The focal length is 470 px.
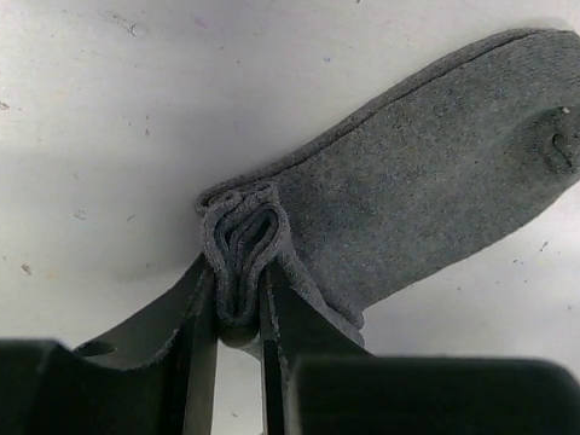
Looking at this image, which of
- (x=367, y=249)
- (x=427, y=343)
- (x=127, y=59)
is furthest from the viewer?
(x=427, y=343)

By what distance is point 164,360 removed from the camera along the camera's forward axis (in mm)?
67

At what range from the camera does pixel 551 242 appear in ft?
0.765

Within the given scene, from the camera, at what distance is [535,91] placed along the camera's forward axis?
6.32 inches

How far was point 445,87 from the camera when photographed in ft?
0.494

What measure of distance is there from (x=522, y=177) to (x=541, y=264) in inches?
2.91

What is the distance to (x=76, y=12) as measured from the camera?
4.00 inches

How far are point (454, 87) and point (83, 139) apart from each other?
0.369 ft

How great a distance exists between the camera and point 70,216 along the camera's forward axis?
0.429 ft

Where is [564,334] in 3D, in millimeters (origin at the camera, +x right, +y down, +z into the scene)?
(169, 72, 302)

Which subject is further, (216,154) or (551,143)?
(551,143)

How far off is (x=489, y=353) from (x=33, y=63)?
0.272 m

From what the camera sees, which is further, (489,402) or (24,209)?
(24,209)

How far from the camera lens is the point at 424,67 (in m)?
0.146

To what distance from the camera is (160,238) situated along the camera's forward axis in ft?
0.482

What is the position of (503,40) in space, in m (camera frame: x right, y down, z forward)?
(0.066, -0.055, 0.150)

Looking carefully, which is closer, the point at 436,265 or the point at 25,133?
the point at 25,133

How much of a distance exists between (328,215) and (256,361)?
80mm

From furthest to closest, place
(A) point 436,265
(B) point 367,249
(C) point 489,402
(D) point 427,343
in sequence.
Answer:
(D) point 427,343
(A) point 436,265
(B) point 367,249
(C) point 489,402

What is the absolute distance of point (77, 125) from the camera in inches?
4.58

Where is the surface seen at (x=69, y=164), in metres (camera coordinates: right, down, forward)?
(-0.059, -0.014, 0.122)

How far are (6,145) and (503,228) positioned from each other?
0.609 feet

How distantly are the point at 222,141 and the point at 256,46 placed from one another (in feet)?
0.093
